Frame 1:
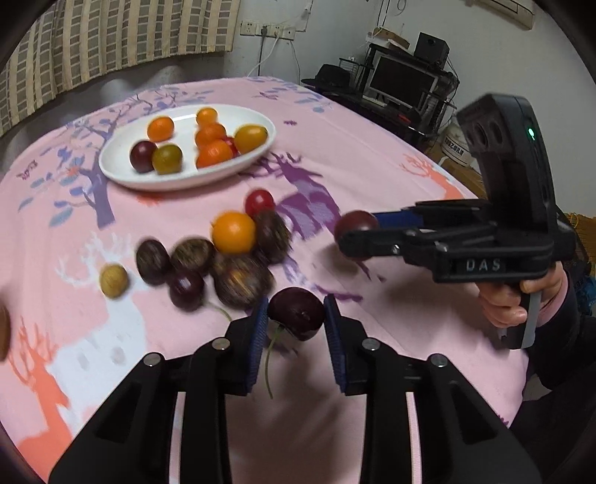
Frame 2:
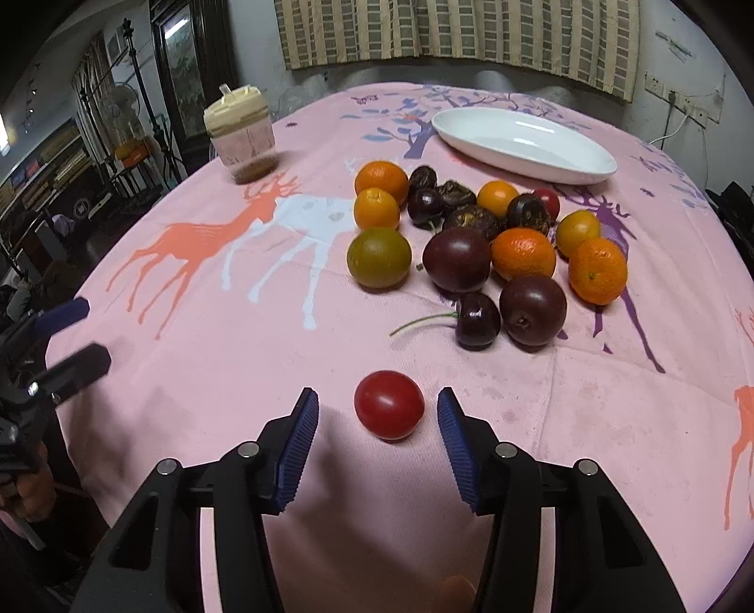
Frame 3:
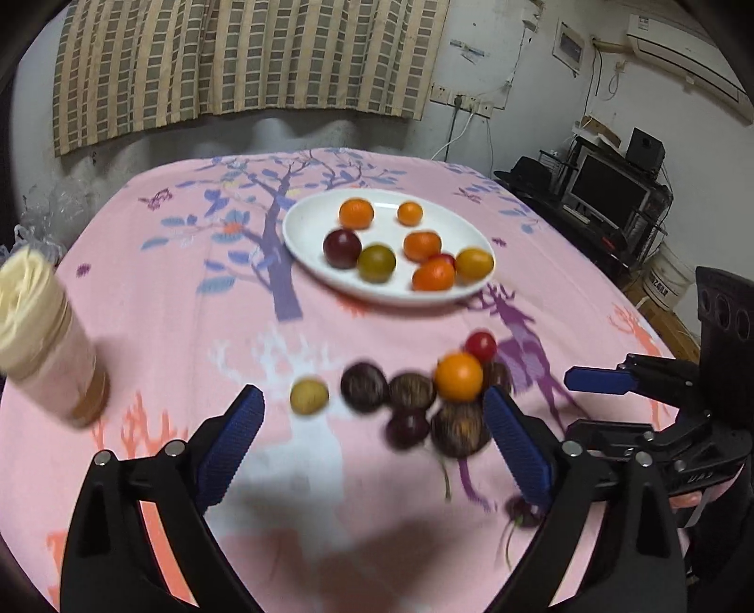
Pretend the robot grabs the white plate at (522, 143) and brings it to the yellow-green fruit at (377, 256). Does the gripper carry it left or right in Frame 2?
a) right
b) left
b
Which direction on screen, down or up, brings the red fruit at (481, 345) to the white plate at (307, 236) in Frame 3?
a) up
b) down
a
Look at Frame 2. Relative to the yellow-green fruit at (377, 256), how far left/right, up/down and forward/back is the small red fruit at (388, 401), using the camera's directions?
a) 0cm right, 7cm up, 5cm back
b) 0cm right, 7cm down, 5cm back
b
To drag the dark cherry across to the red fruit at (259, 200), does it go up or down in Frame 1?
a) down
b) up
b
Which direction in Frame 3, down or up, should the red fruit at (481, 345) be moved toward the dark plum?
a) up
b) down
a
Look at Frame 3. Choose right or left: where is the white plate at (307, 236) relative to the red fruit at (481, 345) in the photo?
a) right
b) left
b
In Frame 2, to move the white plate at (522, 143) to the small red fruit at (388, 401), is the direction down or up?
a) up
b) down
b
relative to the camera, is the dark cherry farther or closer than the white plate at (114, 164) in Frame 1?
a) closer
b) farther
a
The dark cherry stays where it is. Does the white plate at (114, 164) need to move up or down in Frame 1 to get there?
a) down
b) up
a
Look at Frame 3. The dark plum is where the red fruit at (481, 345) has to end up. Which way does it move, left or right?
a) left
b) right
a
